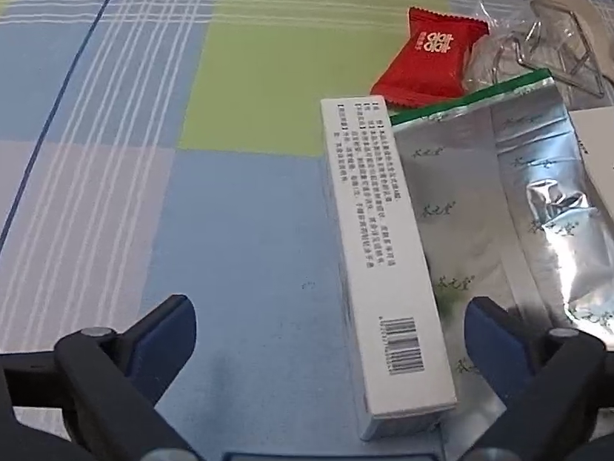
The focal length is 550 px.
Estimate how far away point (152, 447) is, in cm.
6.3
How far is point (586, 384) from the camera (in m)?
0.077
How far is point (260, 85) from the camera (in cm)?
27.9
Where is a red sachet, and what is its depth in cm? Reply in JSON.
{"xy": [422, 75], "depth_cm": 26.5}
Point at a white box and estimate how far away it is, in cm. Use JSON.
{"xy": [406, 390], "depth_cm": 15.0}
